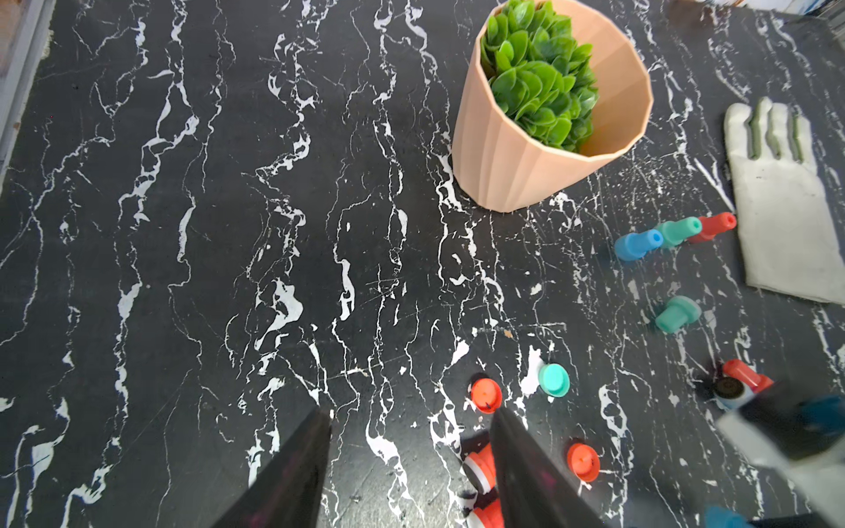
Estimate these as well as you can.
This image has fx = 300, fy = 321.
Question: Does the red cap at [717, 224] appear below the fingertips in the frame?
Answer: no

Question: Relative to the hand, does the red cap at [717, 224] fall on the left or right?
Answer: right

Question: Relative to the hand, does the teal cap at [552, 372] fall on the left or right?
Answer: right

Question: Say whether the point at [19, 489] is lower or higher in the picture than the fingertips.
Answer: lower

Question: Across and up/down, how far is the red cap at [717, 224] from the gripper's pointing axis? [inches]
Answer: 12.5 in right, 0.9 in down

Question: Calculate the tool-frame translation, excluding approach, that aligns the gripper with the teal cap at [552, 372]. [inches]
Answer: 5.0 in right, 4.8 in down

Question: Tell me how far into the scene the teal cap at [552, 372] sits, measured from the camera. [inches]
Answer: 10.6 in

